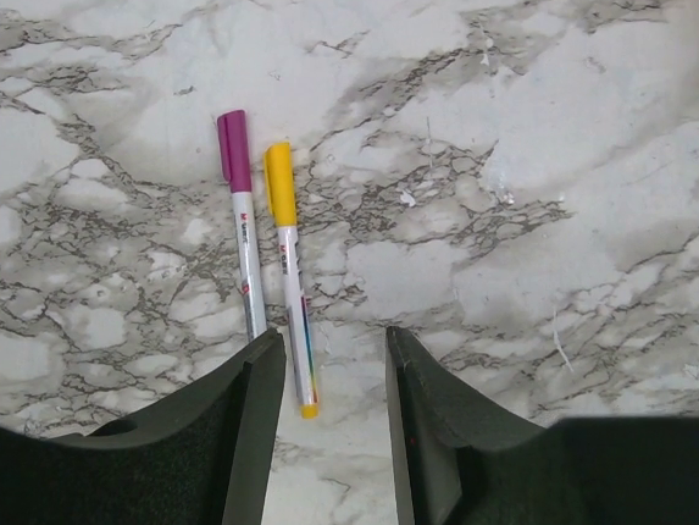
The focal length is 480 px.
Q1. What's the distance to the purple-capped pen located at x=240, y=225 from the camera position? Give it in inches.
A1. Around 9.5 inches.

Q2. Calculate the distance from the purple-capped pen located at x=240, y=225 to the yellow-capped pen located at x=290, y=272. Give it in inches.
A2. Around 1.3 inches, point to point.

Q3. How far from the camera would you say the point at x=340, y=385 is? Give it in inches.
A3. 10.0 inches.

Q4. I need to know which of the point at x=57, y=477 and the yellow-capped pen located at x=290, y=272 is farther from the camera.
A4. The yellow-capped pen located at x=290, y=272 is the farther one.

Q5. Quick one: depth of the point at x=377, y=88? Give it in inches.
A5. Maybe 10.0 inches.

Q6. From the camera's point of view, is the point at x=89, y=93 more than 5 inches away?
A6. Yep.

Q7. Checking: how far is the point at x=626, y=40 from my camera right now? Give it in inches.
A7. About 10.4 inches.

